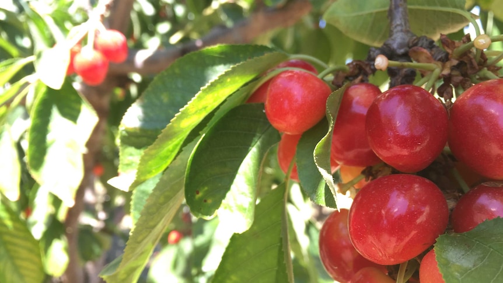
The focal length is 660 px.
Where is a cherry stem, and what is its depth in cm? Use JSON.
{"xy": [309, 59], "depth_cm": 23.1}
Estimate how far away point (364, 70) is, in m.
0.210
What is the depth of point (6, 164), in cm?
29.3
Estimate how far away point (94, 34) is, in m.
0.365
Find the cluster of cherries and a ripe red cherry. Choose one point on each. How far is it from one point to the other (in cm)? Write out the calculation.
Cluster of cherries: pixel (97, 56), depth ≈ 35.1 cm
Ripe red cherry: pixel (397, 218), depth ≈ 17.0 cm
Offset in the image plane ≈ 13.6 cm
Depth offset = 35.1 - 17.0 = 18.1 cm
Straight-line distance = √(offset in the image plane² + depth offset²) = √(13.6² + 18.1²) = 22.6 cm
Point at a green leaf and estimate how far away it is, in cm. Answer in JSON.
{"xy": [205, 99], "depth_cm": 19.7}
